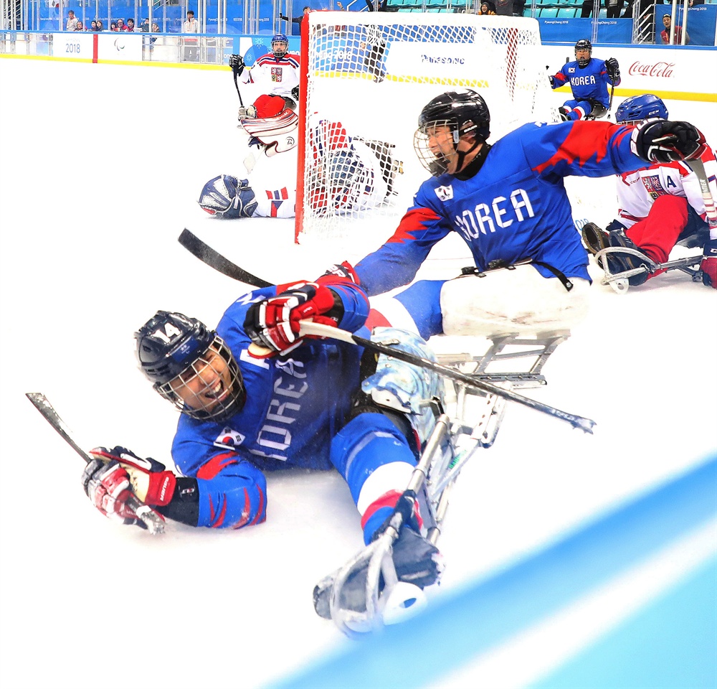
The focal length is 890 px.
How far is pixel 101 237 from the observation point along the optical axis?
4332 millimetres

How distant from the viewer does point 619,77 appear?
8133 mm

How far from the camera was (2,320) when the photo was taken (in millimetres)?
3145

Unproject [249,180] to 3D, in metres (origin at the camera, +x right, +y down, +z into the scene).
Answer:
(-0.73, -1.09, 5.93)

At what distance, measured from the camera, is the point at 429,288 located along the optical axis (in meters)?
2.68

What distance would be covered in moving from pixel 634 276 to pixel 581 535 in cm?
262

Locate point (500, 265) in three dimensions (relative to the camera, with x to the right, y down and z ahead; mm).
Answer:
(444, -249, 2789)

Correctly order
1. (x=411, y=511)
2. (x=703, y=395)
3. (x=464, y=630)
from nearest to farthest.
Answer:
(x=464, y=630)
(x=411, y=511)
(x=703, y=395)

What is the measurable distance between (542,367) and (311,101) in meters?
2.38

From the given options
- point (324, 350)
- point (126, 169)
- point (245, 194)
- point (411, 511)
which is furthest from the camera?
point (126, 169)

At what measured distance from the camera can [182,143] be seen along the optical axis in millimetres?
8328

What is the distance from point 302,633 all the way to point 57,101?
37.1 feet

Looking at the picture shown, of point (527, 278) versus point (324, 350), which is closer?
point (324, 350)

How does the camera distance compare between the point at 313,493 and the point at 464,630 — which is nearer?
the point at 464,630

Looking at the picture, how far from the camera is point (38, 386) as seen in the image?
2.63 meters

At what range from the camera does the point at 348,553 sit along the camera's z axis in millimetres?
1744

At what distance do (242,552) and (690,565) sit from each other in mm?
832

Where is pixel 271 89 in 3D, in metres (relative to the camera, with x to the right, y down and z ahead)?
(-0.75, -2.19, 7.64)

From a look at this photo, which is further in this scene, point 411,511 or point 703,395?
point 703,395

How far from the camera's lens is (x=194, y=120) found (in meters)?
9.92

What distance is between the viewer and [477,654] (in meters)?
1.21

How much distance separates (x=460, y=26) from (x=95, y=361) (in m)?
2.56

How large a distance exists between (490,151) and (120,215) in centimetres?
277
